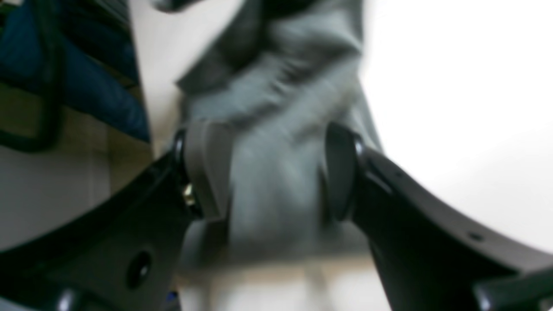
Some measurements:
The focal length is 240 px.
Question: Roughly how much farther back than the surface at <5, 200> is the surface at <120, 156>? (in centimetres) Return JSON.
Answer: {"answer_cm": 43.8}

Question: What's the camera depth reading for the surface at <112, 166>? (in centimetres) Return JSON.
Answer: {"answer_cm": 138.6}

Question: Need to know the nearer one: the surface at <88, 45> or the surface at <23, 170>. Return JSON.
Answer: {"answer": "surface at <88, 45>"}

Question: I need the actual distance from the surface at <23, 170> to the surface at <6, 172>, not the on-screen one. (in centimetres) Return JSON.
Answer: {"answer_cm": 5.6}

